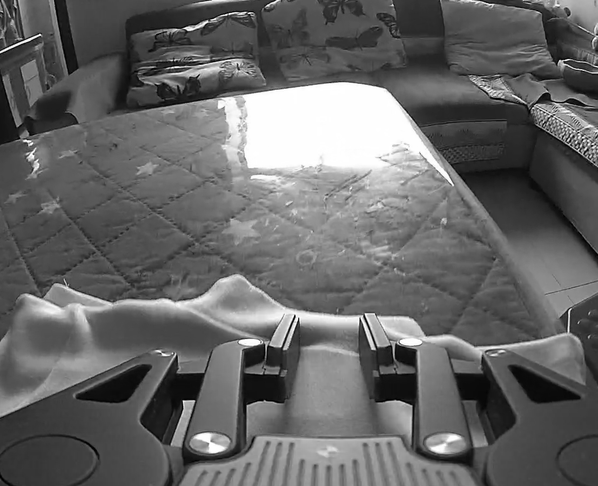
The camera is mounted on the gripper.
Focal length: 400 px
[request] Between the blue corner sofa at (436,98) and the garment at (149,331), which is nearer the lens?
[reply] The garment.
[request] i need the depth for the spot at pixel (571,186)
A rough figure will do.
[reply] Around 1187 mm.
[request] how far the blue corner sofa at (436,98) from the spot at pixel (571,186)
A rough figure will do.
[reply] Around 603 mm.
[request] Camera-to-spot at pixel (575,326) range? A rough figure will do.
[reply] Around 401 mm.
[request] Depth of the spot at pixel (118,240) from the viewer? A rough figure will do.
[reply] Around 269 mm.
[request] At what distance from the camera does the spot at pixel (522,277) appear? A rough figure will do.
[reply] Around 210 mm.
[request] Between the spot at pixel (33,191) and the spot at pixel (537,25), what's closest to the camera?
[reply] The spot at pixel (33,191).
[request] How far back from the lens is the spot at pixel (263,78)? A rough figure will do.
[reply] Around 1603 mm.
